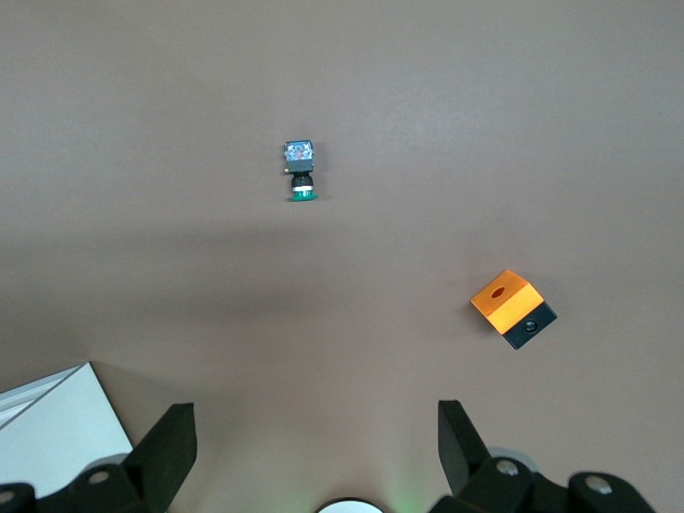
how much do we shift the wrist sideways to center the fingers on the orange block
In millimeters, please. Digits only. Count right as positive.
+230
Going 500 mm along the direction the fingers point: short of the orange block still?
No
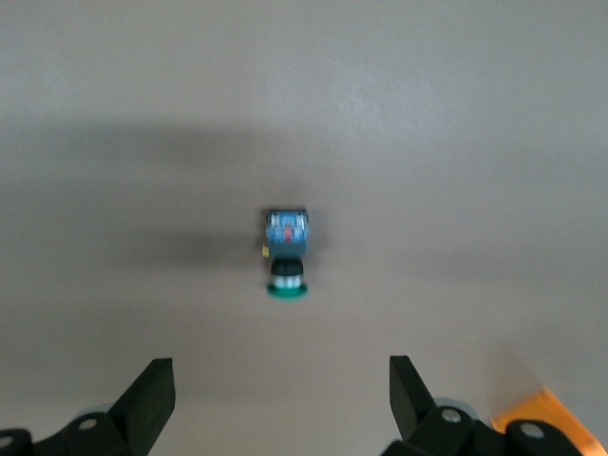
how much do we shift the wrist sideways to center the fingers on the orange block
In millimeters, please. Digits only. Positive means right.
+262
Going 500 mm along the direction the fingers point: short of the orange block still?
No
